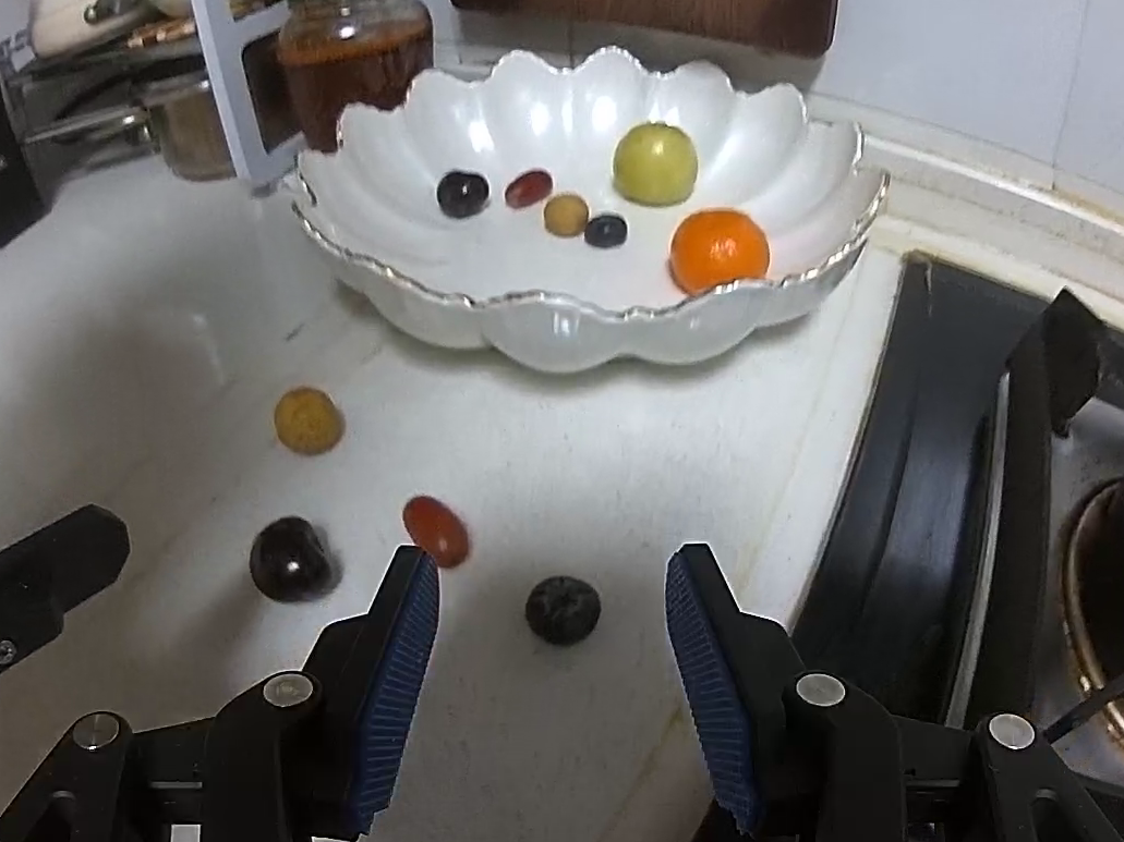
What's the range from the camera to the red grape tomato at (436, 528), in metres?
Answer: about 0.213 metres
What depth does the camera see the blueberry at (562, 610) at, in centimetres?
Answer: about 18.8 centimetres
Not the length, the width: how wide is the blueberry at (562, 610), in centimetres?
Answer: about 2.2 centimetres
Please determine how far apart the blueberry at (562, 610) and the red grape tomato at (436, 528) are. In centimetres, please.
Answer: about 5.1 centimetres
